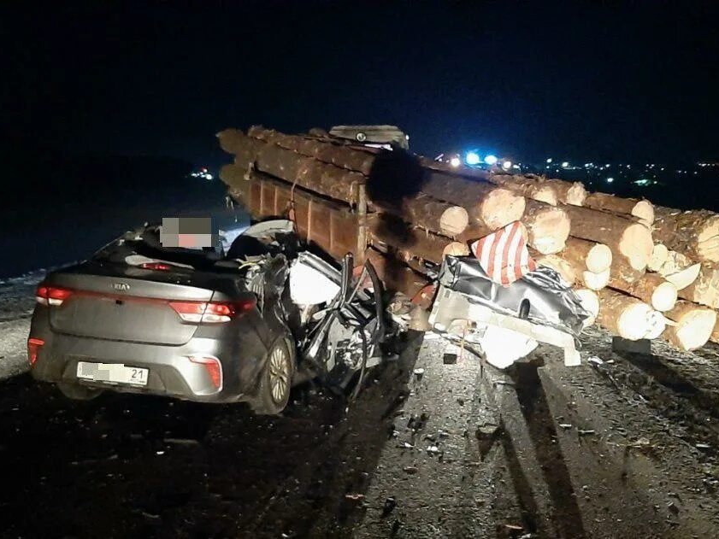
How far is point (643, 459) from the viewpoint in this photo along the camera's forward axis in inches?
183

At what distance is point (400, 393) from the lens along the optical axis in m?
5.81

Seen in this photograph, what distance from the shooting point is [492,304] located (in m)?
5.59

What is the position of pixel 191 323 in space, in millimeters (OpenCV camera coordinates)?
(-1099, 354, 4329)

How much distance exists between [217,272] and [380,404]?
6.01 ft

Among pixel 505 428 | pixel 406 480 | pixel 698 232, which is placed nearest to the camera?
pixel 406 480

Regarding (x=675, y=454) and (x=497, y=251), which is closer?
(x=675, y=454)

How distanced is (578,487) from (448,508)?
3.05 feet

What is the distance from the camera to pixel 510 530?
3.70 m

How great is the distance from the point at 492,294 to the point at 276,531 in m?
2.82

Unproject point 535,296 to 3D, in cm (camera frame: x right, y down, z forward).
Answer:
(151, 23, 556)

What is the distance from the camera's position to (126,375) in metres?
4.40

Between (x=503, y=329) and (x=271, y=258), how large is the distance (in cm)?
211

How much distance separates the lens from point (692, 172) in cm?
6820

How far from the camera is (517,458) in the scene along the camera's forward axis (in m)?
4.59

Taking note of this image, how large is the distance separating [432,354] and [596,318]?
174cm

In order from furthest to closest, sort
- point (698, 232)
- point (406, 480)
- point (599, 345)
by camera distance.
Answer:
point (599, 345), point (698, 232), point (406, 480)

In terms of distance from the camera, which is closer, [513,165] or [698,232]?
[698,232]

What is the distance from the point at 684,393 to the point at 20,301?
26.3 feet

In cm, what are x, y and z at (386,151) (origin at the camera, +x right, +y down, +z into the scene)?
(35, -153, 849)

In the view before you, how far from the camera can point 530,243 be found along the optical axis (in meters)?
6.12

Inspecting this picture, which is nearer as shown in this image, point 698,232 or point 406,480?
point 406,480

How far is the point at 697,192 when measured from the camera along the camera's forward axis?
39.9 m
